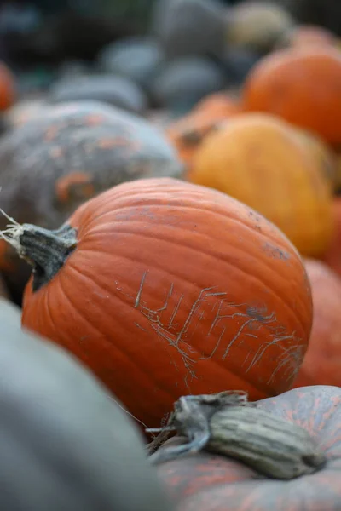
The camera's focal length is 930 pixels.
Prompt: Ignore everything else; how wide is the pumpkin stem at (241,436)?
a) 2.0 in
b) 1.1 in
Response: a) 2.0 in

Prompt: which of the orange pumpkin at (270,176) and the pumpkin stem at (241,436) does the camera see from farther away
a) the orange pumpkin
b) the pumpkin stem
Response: a) the orange pumpkin

